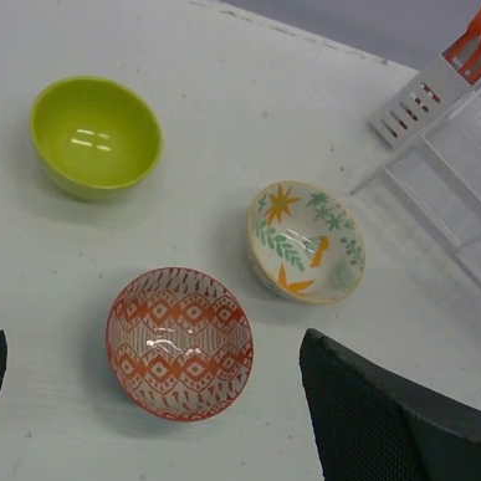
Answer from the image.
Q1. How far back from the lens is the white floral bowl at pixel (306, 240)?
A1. Approximately 48.4cm.

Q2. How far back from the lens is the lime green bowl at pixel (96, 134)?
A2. Approximately 44.0cm.

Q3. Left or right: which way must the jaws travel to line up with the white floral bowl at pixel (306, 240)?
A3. Right for the white floral bowl at pixel (306, 240).

